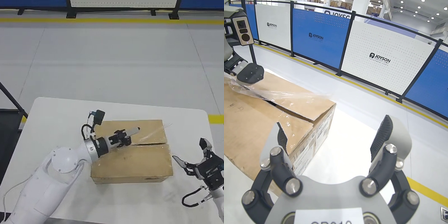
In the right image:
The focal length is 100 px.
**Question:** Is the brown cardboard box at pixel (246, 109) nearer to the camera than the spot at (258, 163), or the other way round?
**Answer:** spot at (258, 163)

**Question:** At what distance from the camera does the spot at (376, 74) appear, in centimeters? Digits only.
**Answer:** 217.0

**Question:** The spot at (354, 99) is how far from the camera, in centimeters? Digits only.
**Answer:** 178.3

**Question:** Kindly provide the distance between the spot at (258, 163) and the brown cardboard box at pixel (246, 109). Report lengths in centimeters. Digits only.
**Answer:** 12.6

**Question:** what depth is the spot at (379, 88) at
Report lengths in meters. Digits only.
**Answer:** 2.295

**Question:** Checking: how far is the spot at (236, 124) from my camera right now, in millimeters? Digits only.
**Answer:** 184

